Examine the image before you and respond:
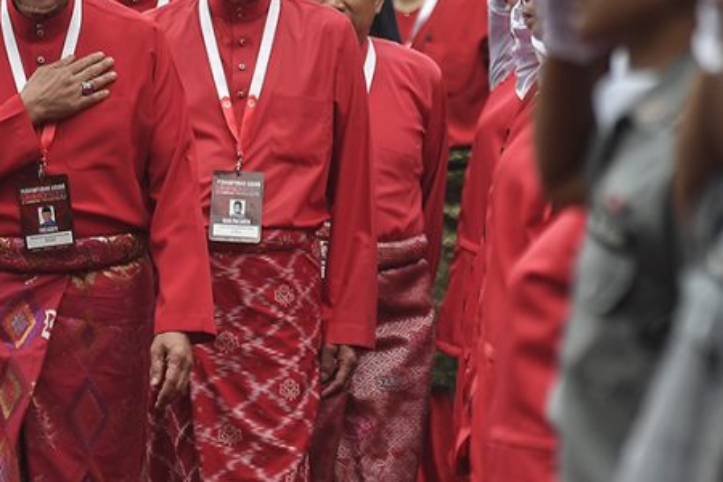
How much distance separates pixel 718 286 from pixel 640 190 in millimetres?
1452

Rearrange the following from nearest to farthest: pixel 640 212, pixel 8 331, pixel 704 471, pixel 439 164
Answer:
pixel 704 471 → pixel 640 212 → pixel 8 331 → pixel 439 164

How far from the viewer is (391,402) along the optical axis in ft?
45.3

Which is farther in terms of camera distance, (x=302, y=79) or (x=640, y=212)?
(x=302, y=79)

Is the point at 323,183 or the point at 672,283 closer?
the point at 672,283

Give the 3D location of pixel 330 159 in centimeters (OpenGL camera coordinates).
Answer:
(-8, 21, -1311)

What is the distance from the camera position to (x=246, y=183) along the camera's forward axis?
42.0 ft

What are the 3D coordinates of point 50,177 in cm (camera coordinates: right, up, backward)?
(-72, 15, -1201)

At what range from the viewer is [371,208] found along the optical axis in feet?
42.7

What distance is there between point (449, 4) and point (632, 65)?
39.5 ft

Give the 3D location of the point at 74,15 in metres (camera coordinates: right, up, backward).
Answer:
(-0.69, 0.54, -12.38)

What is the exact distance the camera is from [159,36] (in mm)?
12436

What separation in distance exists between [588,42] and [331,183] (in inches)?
268

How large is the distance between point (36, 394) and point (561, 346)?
5036 mm

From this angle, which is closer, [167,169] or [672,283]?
[672,283]

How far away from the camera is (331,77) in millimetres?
13045

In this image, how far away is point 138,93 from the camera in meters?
12.3

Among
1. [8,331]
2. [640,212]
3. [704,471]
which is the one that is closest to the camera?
[704,471]

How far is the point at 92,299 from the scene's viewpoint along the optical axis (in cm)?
1210

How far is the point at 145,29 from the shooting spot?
12392 mm

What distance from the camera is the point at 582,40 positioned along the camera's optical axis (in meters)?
6.36

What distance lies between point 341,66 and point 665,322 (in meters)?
6.83

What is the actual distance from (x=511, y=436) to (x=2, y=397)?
4601 millimetres
